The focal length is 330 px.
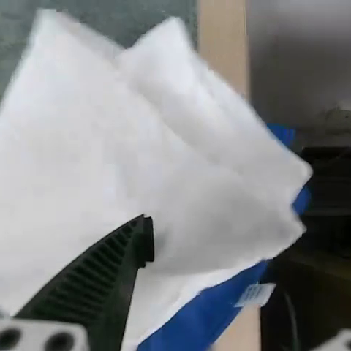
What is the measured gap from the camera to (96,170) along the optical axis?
0.249 metres

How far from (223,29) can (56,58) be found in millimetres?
148

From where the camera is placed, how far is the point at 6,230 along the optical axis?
0.253 metres

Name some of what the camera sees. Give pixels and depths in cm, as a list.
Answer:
- folded white shirt (130, 168): 24.4 cm
- blue shirt (224, 308): 23.5 cm

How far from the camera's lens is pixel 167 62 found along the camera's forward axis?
256 mm

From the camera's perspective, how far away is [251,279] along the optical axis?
0.238m

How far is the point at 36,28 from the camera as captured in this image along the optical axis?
273 mm

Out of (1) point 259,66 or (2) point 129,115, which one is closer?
(2) point 129,115

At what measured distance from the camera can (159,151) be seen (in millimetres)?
241

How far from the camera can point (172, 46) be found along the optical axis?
255 mm

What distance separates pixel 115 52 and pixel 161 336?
0.720ft

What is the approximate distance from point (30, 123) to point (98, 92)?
61mm

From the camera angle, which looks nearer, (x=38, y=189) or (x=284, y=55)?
(x=38, y=189)

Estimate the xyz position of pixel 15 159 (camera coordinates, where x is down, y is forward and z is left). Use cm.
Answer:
(-1.2, 25.9, 12.5)

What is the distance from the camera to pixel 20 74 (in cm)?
27.0

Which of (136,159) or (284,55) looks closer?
(136,159)

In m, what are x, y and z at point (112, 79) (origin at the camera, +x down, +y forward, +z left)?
(-0.074, 0.253, 0.048)
